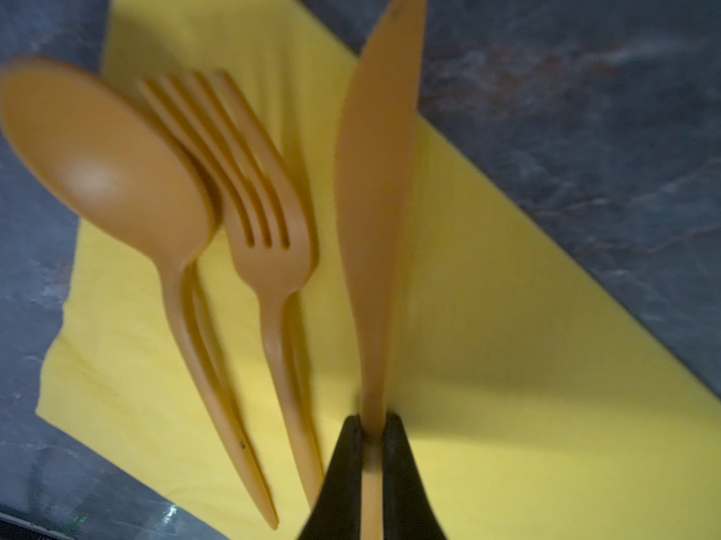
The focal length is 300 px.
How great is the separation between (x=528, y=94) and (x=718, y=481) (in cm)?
10.8

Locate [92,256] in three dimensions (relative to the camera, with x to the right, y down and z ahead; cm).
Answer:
(-8.2, -0.4, 9.6)

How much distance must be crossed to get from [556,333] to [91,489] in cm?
26.9

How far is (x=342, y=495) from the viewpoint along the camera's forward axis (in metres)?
0.066

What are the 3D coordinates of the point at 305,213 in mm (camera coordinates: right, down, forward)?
(-12, -12, 69)

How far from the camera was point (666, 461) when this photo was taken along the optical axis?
0.263 ft

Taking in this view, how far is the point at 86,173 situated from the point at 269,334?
0.053 meters

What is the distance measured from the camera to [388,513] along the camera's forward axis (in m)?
0.061

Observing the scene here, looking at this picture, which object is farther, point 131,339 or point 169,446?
point 169,446

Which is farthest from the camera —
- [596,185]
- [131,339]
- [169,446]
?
[169,446]

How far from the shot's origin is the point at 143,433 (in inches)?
5.31

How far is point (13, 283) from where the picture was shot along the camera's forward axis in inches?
4.58

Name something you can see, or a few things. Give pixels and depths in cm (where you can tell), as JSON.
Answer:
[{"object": "fork", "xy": [260, 210], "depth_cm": 7.1}, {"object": "orange spoon", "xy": [105, 172], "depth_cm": 6.6}, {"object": "knife", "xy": [374, 187]}]

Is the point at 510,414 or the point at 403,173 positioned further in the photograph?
the point at 510,414

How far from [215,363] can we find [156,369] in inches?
1.11

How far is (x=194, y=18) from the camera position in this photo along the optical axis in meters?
0.058

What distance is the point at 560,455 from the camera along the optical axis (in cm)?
8.8

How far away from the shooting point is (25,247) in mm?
105
